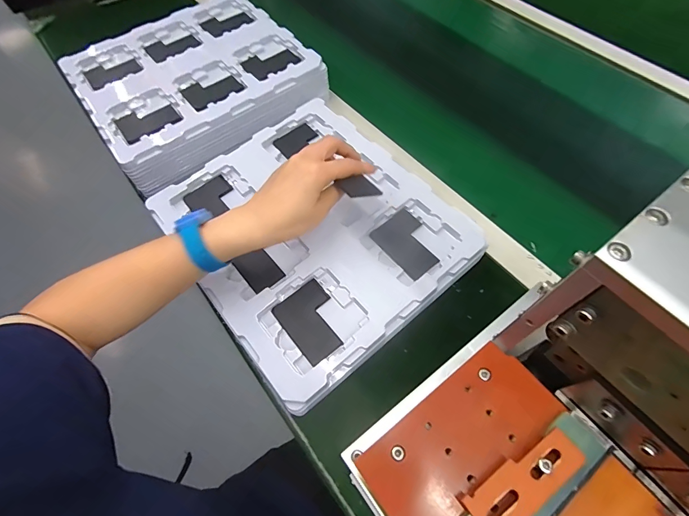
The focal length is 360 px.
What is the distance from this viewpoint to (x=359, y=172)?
1.197ft

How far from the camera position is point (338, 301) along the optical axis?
1.246 ft

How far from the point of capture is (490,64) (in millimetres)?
1006

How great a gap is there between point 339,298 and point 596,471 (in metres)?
0.244

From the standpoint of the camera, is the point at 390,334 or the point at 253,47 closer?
the point at 390,334

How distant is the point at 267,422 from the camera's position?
0.584 meters

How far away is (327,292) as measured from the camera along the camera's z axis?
0.387m

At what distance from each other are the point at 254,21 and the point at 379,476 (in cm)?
65.6

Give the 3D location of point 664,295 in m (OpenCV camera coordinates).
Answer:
(0.134, 0.016, 0.150)

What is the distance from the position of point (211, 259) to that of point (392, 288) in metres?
0.183

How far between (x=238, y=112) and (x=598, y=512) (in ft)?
1.770

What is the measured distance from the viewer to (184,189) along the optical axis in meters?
0.455

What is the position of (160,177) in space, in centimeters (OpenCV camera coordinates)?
(-25.0, -11.0, 48.5)

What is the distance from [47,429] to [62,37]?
35.44 inches

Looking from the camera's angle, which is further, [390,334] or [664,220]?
[390,334]

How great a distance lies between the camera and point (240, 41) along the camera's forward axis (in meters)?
0.557

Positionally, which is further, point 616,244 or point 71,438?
point 71,438

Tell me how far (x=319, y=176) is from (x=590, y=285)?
0.231 meters

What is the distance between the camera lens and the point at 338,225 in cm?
41.4

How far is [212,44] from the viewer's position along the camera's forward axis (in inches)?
21.99

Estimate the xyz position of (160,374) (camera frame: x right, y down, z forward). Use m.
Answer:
(-0.274, 0.174, 0.531)

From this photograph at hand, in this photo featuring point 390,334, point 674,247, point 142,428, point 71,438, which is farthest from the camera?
point 142,428

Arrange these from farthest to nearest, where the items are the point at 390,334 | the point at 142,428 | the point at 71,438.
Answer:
1. the point at 142,428
2. the point at 390,334
3. the point at 71,438
